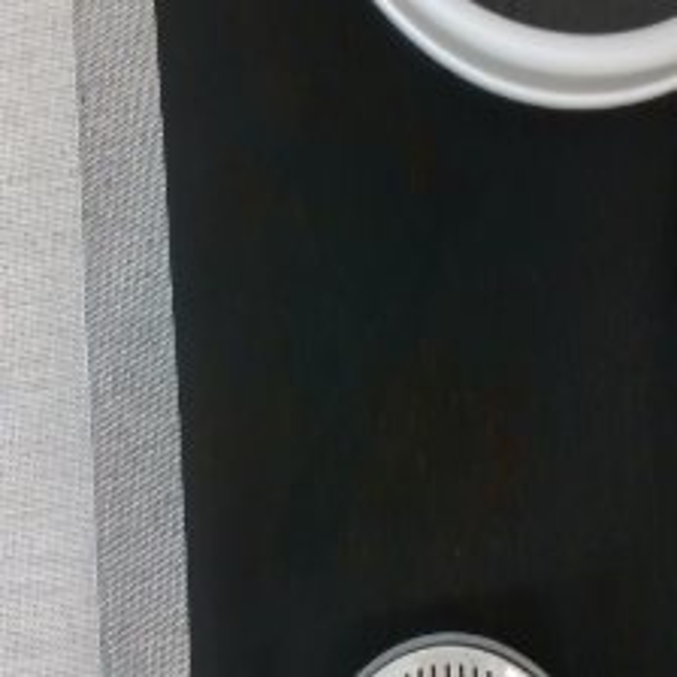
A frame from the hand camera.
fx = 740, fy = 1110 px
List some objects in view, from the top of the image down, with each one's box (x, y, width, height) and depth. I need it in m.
- white plastic ring: [375, 0, 302, 109], 0.347 m
- gray woven cloth: [0, 0, 187, 677], 0.352 m

